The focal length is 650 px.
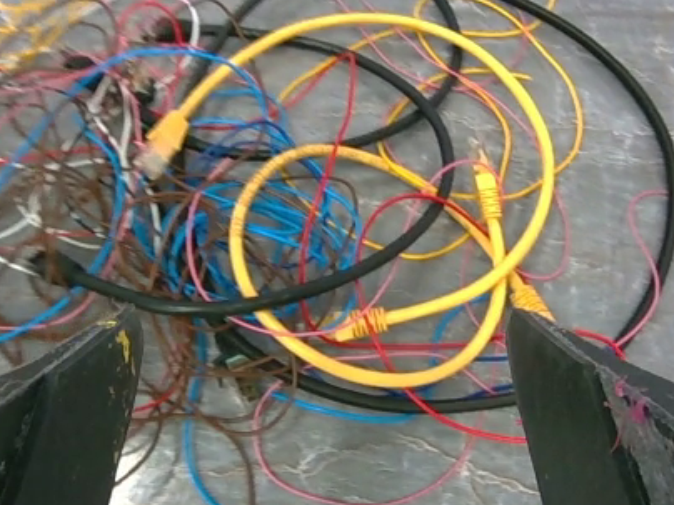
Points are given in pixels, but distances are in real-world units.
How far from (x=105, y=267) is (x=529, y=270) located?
0.199m

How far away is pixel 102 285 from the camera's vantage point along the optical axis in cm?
26.8

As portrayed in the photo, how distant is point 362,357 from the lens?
11.03 inches

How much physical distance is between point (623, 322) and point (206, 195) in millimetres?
207

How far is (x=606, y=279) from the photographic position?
0.318m

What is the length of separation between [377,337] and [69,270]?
13.9 centimetres

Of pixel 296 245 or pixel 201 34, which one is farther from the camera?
pixel 201 34

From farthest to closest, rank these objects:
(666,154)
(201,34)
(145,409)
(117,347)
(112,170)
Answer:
(201,34), (666,154), (112,170), (145,409), (117,347)

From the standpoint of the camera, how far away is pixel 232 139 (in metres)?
0.346

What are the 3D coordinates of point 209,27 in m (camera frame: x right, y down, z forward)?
(-0.073, -0.129, 0.370)

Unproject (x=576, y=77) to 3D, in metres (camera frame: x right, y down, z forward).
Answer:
(0.138, -0.101, 0.372)

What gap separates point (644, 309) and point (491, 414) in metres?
0.091

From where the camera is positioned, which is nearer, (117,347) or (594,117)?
(117,347)

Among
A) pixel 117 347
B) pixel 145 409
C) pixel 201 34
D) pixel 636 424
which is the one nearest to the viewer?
pixel 636 424

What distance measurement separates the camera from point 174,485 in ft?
0.891

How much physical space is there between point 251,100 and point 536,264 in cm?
17.4

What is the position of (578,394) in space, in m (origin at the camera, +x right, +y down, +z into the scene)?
(0.041, 0.024, 0.110)

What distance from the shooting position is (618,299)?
1.031ft

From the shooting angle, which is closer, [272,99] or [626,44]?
[272,99]

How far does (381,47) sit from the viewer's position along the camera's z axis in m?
0.376

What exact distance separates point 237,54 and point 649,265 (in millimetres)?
244

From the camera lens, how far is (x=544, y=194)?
309 millimetres

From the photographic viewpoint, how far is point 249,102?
35.6 cm
